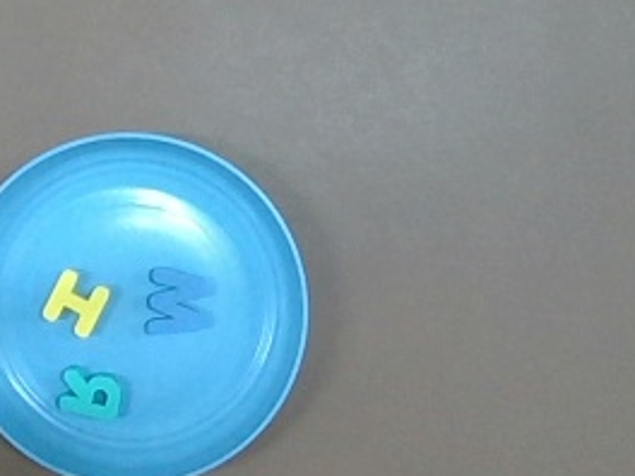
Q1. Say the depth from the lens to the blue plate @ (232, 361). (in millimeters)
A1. It's roughly 528 mm from the lens.

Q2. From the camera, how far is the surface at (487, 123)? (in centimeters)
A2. Around 54.6 cm.

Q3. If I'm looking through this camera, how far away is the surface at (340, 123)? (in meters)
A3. Close to 0.535 m.

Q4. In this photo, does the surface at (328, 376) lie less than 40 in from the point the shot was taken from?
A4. Yes.

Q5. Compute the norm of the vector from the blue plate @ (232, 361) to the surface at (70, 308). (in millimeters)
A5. About 96 mm apart.

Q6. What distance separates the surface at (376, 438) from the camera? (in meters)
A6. I'd say 0.550 m.

